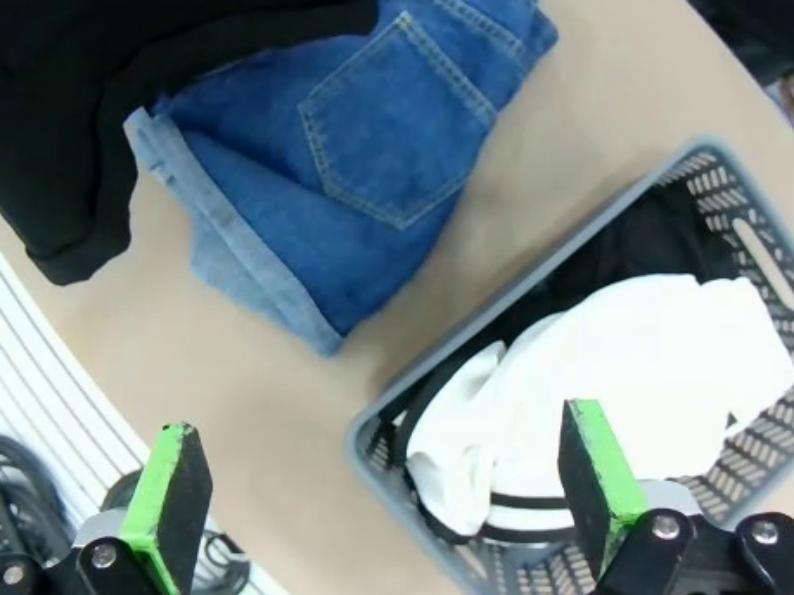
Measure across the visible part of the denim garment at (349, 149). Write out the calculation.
Real size ≈ 31.6 cm
Edge pixels: (192, 263), (538, 13)
Size in pixels = √((538 − 192)² + (263 − 13)²) = 427 px
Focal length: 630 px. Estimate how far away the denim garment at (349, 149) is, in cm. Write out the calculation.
Depth = focal length × real size ÷ size in pixels = 630 × 31.6 ÷ 427 = 46.6 cm
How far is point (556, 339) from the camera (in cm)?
35.7
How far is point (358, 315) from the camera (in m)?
0.462
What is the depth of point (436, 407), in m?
0.353
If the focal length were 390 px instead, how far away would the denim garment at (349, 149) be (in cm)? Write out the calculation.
Depth = focal length × real size ÷ size in pixels = 390 × 31.6 ÷ 427 = 28.9 cm
